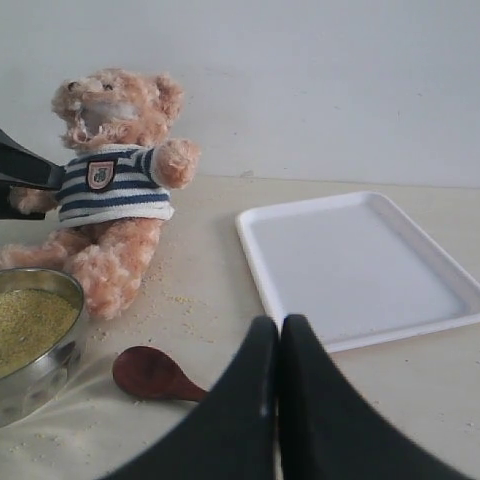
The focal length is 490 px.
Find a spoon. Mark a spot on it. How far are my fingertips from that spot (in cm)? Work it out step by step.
Where the fingertips would meet: pixel (279, 350), depth: about 12.0 cm
Spoon: pixel (147, 374), depth: about 37.5 cm
Ahead = object depth - fingertip depth = 37.5 - 12.0 = 25.5 cm
Right of the fingertips: about -10.1 cm
Down from the fingertips: about 8.6 cm
Distance = sqrt(ahead^2 + right^2 + down^2) = sqrt(25.5^2 + (-10.1)^2 + 8.6^2) = 28.7 cm
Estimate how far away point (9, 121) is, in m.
0.758
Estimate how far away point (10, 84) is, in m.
0.723
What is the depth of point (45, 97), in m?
0.723
